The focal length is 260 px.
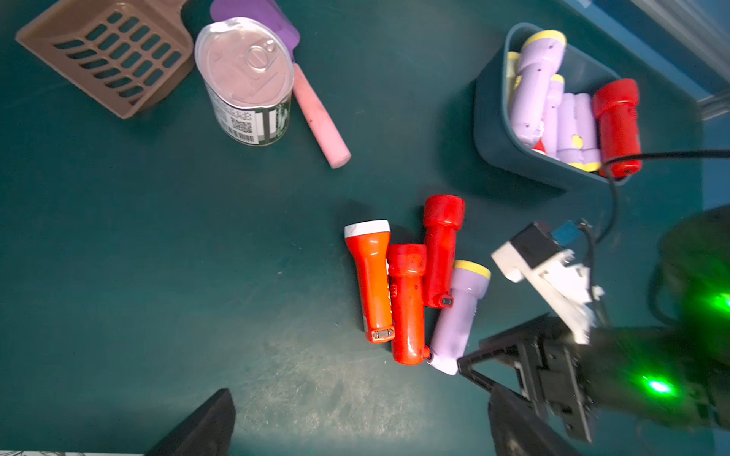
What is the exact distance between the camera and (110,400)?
21.5 cm

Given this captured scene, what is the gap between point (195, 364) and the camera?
23.6 cm

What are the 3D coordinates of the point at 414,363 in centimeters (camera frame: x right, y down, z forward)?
(5.6, 11.9, 26.9)

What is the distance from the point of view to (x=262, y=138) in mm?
258

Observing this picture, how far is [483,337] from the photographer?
337 millimetres

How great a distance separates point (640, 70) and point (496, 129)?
47.2cm

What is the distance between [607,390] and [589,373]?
12 mm

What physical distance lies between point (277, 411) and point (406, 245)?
0.666 feet

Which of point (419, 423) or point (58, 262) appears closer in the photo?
point (58, 262)

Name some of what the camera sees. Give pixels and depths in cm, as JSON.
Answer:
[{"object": "loose flashlights", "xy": [409, 304], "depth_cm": 26.8}, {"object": "brown slotted scoop", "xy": [110, 54], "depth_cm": 23.4}, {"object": "can", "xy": [248, 79], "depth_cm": 21.6}, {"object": "pink stick", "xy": [320, 118], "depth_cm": 26.7}, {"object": "storage box", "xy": [494, 130], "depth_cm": 31.6}]

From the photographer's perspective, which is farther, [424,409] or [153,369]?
[424,409]

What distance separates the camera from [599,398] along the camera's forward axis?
18.0cm

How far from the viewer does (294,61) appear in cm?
26.4

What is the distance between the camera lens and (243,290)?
0.831 feet

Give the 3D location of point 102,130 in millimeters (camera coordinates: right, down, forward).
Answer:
(-232, -95, 229)

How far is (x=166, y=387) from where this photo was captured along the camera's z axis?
0.746 ft

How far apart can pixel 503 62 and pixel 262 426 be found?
0.460 meters
